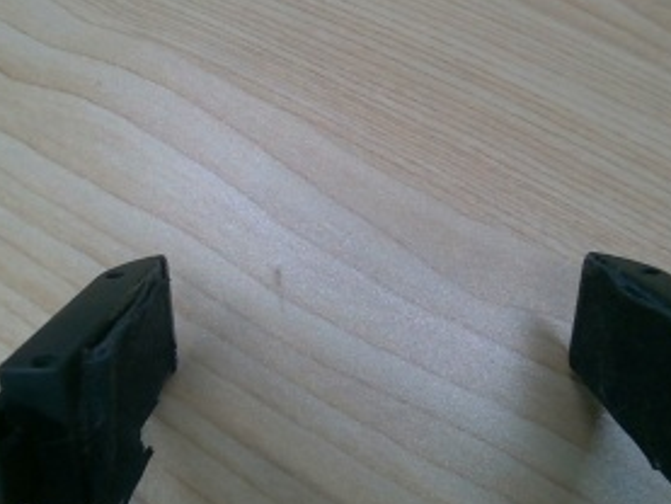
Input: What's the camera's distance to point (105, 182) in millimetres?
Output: 124
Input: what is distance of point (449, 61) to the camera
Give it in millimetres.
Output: 147
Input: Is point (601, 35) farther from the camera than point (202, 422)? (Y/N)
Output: Y
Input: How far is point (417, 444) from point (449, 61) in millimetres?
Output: 103
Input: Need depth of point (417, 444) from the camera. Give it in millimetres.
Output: 97
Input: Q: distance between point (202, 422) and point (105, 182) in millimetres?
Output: 62
